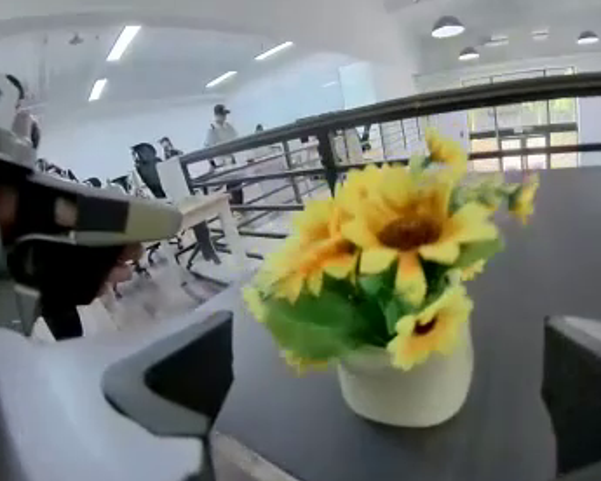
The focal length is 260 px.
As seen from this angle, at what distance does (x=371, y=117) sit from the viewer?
2.879ft

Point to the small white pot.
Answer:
(410, 386)

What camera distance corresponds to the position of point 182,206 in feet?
4.569

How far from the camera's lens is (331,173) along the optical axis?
1132 mm

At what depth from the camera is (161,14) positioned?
65.37 inches
